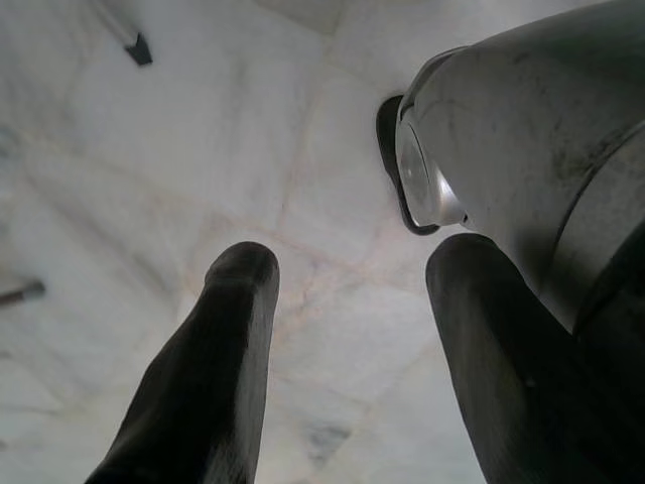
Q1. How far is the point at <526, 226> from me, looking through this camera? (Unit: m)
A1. I'd estimate 0.100m.

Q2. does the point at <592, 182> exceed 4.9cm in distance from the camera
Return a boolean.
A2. True

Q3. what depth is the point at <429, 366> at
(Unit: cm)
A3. Somewhere near 66.6cm.

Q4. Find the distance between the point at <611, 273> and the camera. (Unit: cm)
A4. That's 7.6cm.

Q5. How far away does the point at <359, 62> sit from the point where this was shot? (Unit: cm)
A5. 52.1cm, roughly.

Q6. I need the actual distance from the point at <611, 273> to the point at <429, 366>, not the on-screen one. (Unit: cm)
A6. About 63.3cm.

